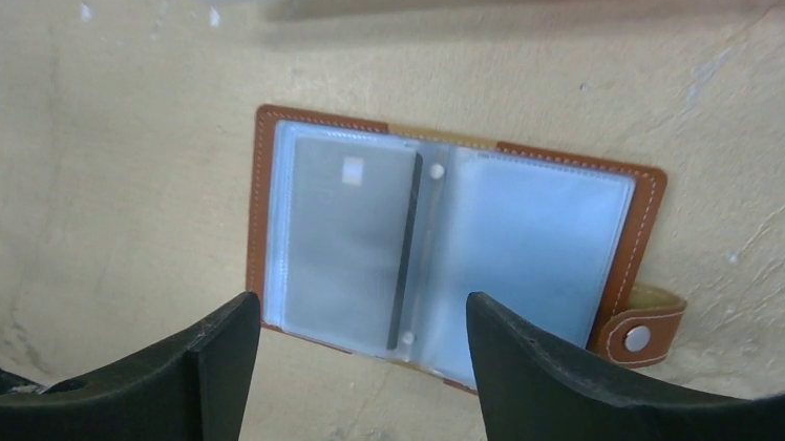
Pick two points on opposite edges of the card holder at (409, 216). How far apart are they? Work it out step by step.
Physical span ≈ 17.8 cm
Edges: (250, 227), (675, 296)
Apparent span = √((675 - 250)² + (296 - 227)²) = 431 px
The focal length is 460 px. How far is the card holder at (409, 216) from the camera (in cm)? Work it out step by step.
Depth = focal length × physical span / apparent span = 460 × 17.8 / 431 = 19.0 cm
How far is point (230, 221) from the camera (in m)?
0.218
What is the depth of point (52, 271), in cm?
26.4
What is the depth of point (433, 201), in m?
0.186
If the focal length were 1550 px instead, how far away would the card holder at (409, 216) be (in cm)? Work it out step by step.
Depth = focal length × physical span / apparent span = 1550 × 17.8 / 431 = 64.0 cm
